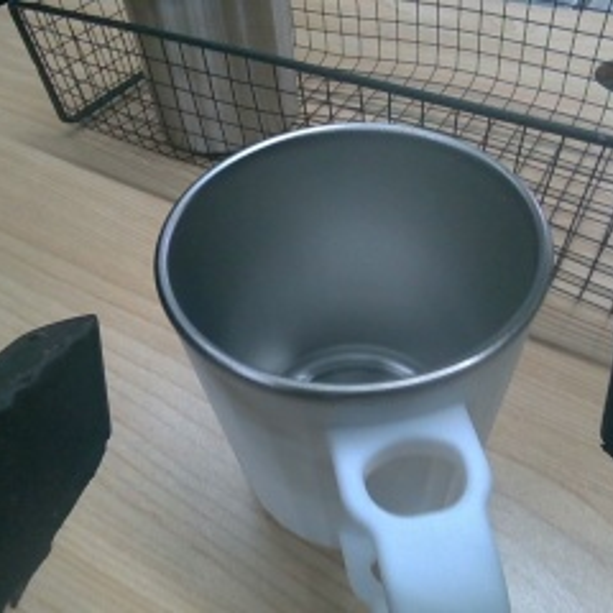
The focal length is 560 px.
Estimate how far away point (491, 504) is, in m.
0.182
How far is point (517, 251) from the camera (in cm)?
13.2
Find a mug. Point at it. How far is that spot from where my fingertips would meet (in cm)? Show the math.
Where the fingertips would meet: at (349, 338), depth ~ 11.2 cm
Mug: at (356, 261), depth ~ 18.3 cm
Forward = object depth - fingertip depth = 18.3 - 11.2 = 7.1 cm
Right of the fingertips ~ 0.8 cm
Down from the fingertips ~ -2.1 cm
Total distance = sqrt(forward**2 + right**2 + down**2) = sqrt(7.1**2 + 0.8**2 + (-2.1)**2) = 7.4 cm
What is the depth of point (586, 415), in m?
0.199
